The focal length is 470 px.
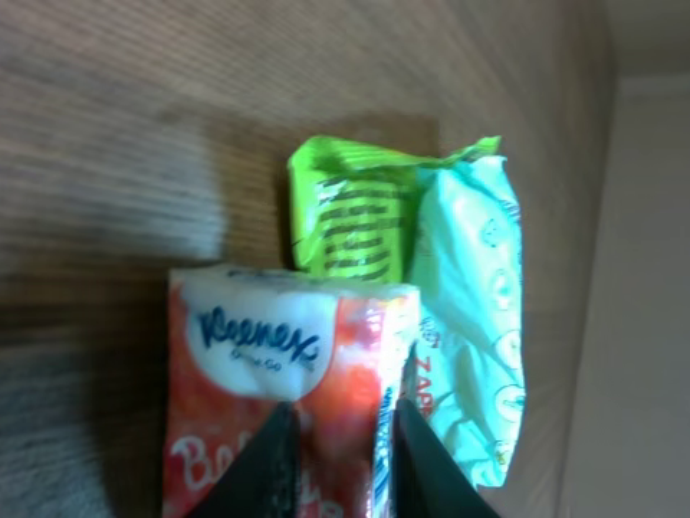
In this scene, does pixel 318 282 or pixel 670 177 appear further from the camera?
pixel 670 177

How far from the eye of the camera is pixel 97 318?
101mm

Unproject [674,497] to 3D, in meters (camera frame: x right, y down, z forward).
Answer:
(0.483, 0.349, 0.672)

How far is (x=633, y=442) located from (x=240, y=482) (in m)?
0.82

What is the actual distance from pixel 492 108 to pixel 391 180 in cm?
17.6

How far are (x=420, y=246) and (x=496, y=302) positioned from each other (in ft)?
0.10

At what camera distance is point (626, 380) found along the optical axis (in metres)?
0.71

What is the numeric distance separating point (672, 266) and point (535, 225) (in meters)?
0.43

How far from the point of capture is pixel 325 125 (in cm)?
15.7

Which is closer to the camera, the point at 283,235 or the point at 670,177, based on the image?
the point at 283,235

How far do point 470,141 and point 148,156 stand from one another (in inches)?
7.89

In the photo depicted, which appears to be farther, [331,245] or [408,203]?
[408,203]

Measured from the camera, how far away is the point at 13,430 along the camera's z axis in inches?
3.54

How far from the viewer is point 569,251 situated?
565 mm

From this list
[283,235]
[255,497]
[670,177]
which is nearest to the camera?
[255,497]

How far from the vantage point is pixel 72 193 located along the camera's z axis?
94 millimetres

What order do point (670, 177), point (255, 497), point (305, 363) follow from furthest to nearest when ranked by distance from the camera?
point (670, 177)
point (305, 363)
point (255, 497)

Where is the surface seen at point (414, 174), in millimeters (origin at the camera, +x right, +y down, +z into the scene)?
(21, -26, 142)

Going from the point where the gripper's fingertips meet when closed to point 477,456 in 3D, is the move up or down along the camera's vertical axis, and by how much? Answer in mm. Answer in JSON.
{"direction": "down", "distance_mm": 32}

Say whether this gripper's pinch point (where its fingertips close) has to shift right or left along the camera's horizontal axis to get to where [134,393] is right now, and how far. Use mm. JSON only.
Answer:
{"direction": "left", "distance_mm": 49}

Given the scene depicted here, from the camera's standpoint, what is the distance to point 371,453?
0.09 meters

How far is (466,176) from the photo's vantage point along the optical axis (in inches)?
6.21

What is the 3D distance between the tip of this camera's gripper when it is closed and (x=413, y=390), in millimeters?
77

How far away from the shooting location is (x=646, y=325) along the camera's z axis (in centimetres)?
70.1

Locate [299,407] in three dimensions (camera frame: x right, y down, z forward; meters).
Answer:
(-0.009, 0.028, 0.089)

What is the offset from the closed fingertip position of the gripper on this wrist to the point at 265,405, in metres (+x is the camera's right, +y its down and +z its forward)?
(-0.015, -0.005, -0.002)

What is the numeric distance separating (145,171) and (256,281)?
3.8 cm
